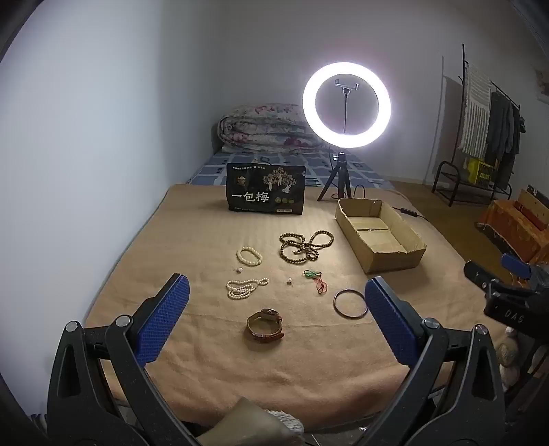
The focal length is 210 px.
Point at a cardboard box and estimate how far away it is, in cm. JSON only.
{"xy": [382, 240], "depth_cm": 53.4}
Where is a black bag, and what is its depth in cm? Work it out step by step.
Position in the image: (256, 188)
Edge pixels: (226, 186), (304, 190)
Size in the image = √((304 − 226)² + (190 − 186)²) = 78 px
Physical size ≈ 23.5 cm
Distance = focal length × physical size ÷ size in the image = 210 × 23.5 ÷ 78 = 63.3 cm
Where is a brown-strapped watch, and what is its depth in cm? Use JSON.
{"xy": [266, 313], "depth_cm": 33.3}
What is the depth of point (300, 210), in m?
0.64
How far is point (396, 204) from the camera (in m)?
0.76
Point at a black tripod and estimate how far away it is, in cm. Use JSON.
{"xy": [343, 183], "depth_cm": 63.8}
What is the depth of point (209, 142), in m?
1.25
